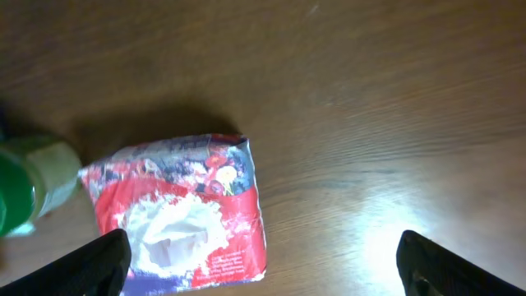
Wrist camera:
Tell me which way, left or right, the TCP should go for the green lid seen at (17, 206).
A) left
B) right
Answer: A
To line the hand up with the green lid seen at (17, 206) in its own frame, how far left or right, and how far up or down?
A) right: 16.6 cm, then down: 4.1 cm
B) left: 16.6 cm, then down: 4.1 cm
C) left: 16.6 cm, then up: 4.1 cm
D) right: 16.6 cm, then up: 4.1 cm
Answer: B
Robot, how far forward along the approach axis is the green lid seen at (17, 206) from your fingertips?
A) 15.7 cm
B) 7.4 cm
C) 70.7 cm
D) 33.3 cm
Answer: B
